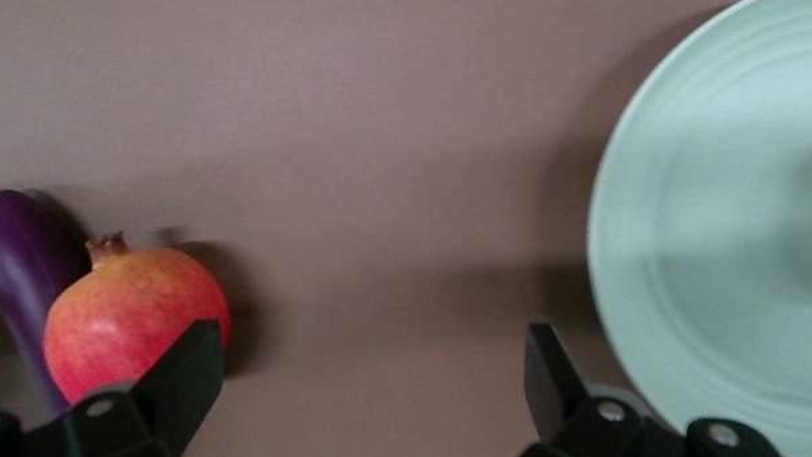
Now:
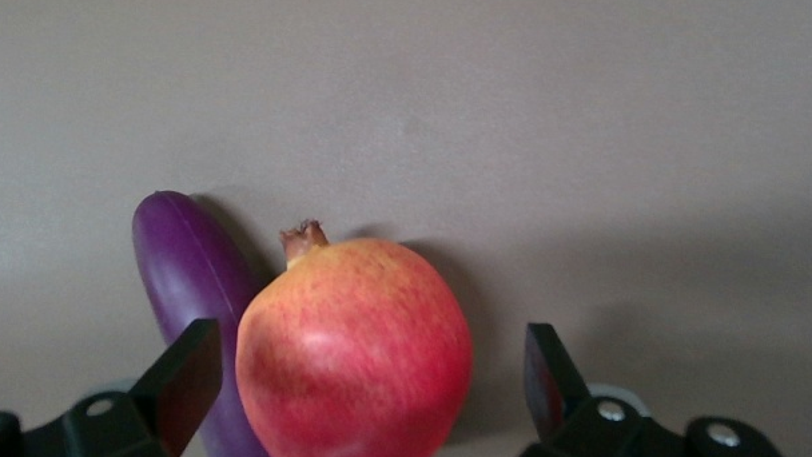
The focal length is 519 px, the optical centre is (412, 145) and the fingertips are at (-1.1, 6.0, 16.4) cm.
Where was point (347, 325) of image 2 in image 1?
[116, 322]
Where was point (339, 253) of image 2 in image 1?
[122, 267]
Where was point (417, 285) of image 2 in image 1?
[178, 290]
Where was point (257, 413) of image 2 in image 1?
[55, 374]
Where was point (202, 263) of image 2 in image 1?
[32, 255]
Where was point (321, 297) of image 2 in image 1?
[100, 302]
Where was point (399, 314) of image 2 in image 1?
[157, 314]
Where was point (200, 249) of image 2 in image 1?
[30, 244]
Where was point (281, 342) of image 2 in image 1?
[70, 331]
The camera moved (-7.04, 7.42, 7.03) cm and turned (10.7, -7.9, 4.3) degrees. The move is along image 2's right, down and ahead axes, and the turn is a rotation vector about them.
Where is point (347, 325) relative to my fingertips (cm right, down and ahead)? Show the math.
In image 1: (116, 322)
Lens distortion: small
Without the rotation = (116, 322) rotated by (-10.7, 7.9, -4.3) degrees = (201, 443)
Parallax in x = 201 - 347 = -146 px
Pixels from centre = 201 - 412 = -211 px
Depth = (focal length * move right - pixels from centre * move ahead) / parallax = (519 * (-7.04) - (-211) * 7.03) / (-146) = (-3653.76 - (-1483.33)) / (-146) = -2170.43 / (-146) = 14.9 cm
Right of the camera = (x - centre x) * depth / focal length = (347 - 412) * 14.9 / 519 = -1.9 cm
Down from the camera = (y - centre y) * depth / focal length = (325 - 145) * 14.9 / 519 = 5.2 cm
From the fingertips = (right, down, depth) - fingertips = (-1.9, 5.2, 14.9) - (-1.1, 6.0, 16.4) = (-0.8, -0.8, -1.5) cm
Between the fingers? yes
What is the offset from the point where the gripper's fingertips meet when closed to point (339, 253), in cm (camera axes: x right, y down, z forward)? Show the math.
In image 1: (122, 267)
Lens distortion: small
Without the rotation = (122, 267) rotated by (-10.7, 7.9, -4.3) degrees = (208, 383)
Parallax in x = 208 - 339 = -131 px
Pixels from centre = 208 - 412 = -204 px
Depth = (focal length * move right - pixels from centre * move ahead) / parallax = (519 * (-7.04) - (-204) * 7.03) / (-131) = (-3653.76 - (-1434.12)) / (-131) = -2219.64 / (-131) = 16.9 cm
Right of the camera = (x - centre x) * depth / focal length = (339 - 412) * 16.9 / 519 = -2.4 cm
Down from the camera = (y - centre y) * depth / focal length = (253 - 145) * 16.9 / 519 = 3.5 cm
From the fingertips = (right, down, depth) - fingertips = (-2.4, 3.5, 16.9) - (-1.1, 6.0, 16.4) = (-1.3, -2.5, 0.5) cm
Between the fingers? no
